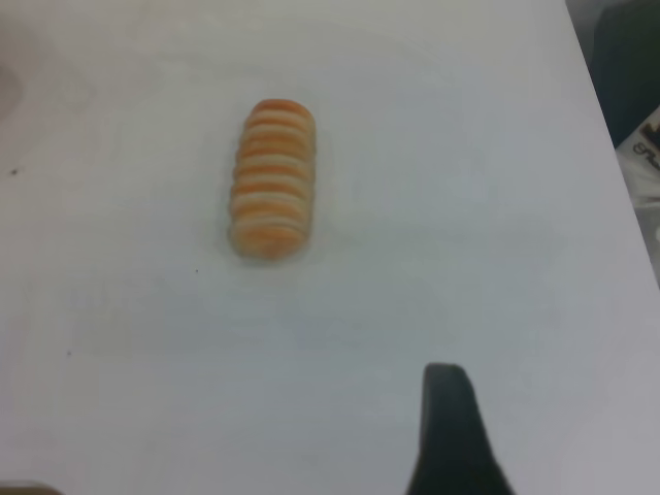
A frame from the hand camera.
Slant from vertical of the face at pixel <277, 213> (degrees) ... 82
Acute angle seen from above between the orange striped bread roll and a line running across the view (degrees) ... 89
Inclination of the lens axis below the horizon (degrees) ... 58
